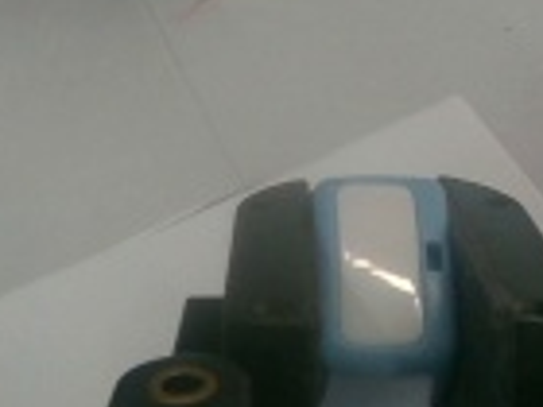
distance camera the spot at pixel column 265, row 60
A rough figure will do. Use a full sentence.
The camera sees the spot at pixel column 265, row 60 at a depth of 8 inches.
Please tell me the depth of the spot at pixel column 211, row 60 as seen from the camera. A rough figure will do. Use a full sentence.
The range from the camera to the spot at pixel column 211, row 60 is 8 inches.
How far back from the lens is the spot at pixel column 385, row 296? A rough figure will do. Use a full sentence.
From the lens, the spot at pixel column 385, row 296 is about 3 inches away.
What's the camera depth reading for the spot at pixel column 254, row 79? A rough figure will do. Use a full sentence.
From the viewpoint of this photo, the spot at pixel column 254, row 79 is 8 inches away.
Could you work out the distance between the spot at pixel column 254, row 79 and the spot at pixel column 331, row 125? A rough figure will do. Use a full sentence.
The actual distance between the spot at pixel column 254, row 79 and the spot at pixel column 331, row 125 is close to 1 inch.
Answer this for the image: the spot at pixel column 447, row 327 closer to the camera than the spot at pixel column 331, row 125? Reply YES or NO.
YES
distance from camera to the spot at pixel column 75, row 234? A rough figure will do. Use a full sentence.
The distance between the lens and the spot at pixel column 75, row 234 is 7 inches.
